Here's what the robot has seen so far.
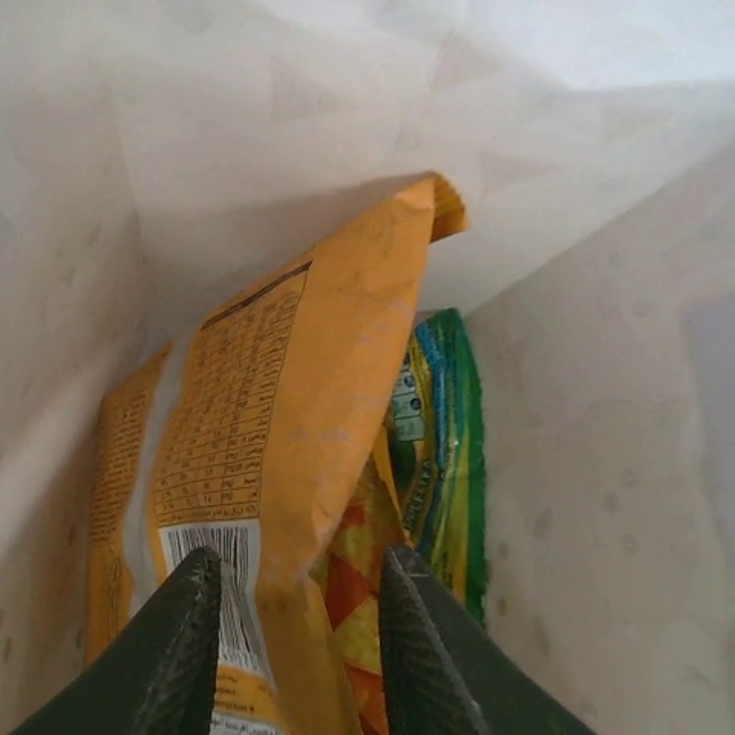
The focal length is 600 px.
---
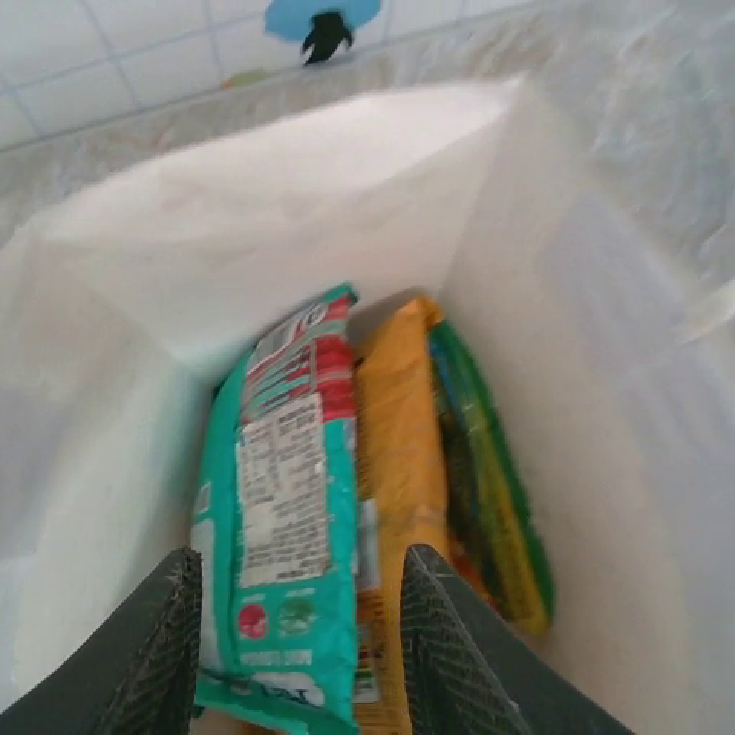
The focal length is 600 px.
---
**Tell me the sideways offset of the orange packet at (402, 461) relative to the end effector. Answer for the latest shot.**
Should be 3.5 centimetres right.

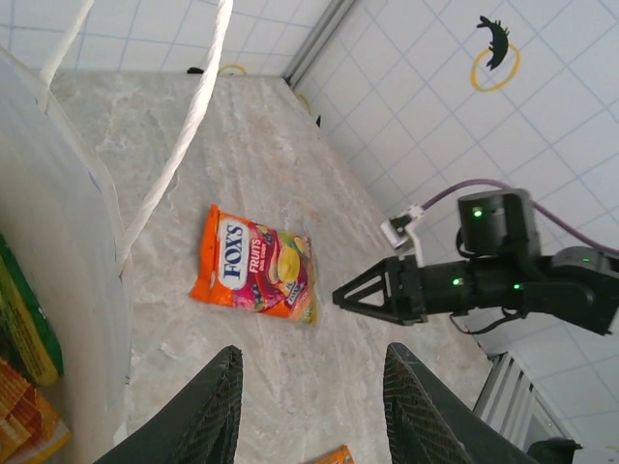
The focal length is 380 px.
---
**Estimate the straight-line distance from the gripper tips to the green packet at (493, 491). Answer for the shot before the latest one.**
I estimate 16.1 centimetres.

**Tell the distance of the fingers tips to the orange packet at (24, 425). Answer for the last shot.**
Approximately 17.4 centimetres.

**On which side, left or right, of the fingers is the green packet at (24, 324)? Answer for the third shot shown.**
Going by the photo, left.

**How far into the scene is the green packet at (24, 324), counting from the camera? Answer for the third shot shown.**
The depth is 21.0 centimetres.

